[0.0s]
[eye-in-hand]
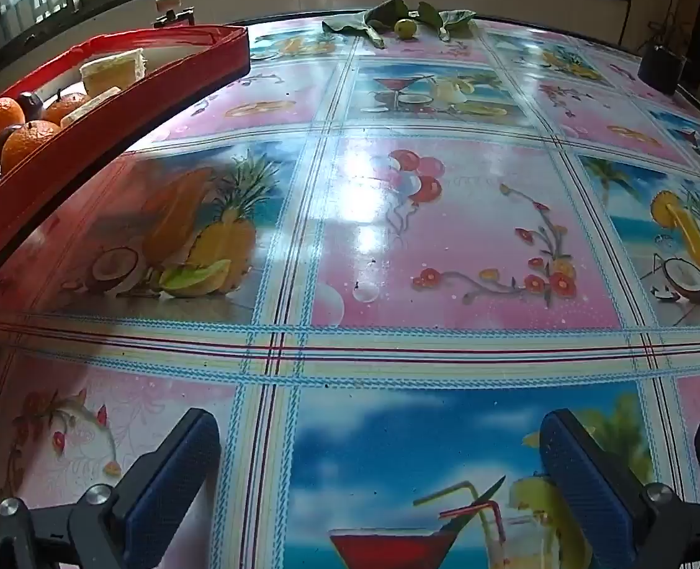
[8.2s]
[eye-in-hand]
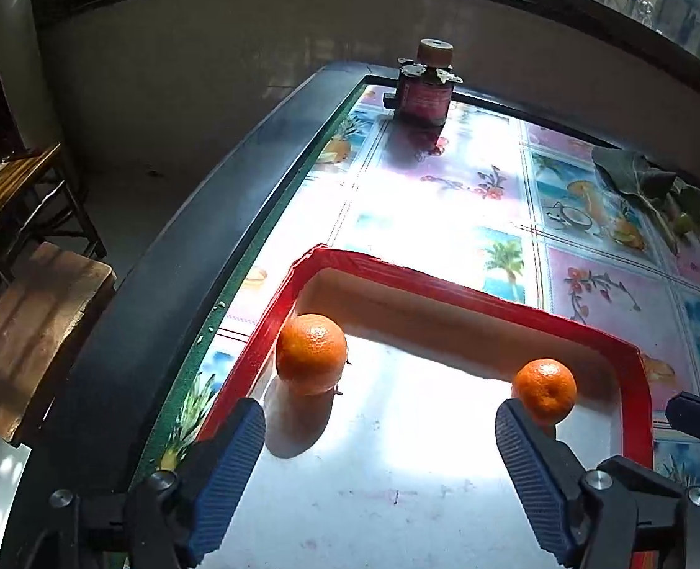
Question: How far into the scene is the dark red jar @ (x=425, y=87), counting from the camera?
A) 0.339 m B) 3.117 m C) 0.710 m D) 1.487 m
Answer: A

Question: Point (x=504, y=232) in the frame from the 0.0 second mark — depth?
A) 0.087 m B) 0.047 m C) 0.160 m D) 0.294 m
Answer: C

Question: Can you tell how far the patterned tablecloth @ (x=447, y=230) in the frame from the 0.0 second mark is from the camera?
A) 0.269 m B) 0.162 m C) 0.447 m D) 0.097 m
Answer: B

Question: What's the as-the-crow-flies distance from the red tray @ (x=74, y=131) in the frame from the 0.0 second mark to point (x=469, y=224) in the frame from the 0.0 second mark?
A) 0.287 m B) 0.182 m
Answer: B

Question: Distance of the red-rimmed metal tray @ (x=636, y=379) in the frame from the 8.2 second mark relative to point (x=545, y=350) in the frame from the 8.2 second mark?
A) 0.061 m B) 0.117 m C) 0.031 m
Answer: A

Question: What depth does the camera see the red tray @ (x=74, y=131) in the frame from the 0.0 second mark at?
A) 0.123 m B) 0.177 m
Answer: A

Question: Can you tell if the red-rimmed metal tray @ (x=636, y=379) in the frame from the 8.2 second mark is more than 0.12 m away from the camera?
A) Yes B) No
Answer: A

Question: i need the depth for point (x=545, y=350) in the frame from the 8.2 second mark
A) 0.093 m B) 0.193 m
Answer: B

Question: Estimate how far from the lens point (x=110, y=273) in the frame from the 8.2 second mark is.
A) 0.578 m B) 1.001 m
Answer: A

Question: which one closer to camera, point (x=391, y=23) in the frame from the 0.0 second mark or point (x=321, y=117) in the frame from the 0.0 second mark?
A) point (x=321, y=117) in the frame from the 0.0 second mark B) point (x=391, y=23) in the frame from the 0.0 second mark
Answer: A

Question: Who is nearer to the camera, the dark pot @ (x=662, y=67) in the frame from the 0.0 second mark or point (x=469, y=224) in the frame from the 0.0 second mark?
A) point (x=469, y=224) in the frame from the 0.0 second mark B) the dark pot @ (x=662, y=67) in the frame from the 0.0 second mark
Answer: A

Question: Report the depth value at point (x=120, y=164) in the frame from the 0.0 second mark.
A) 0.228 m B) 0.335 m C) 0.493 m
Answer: A

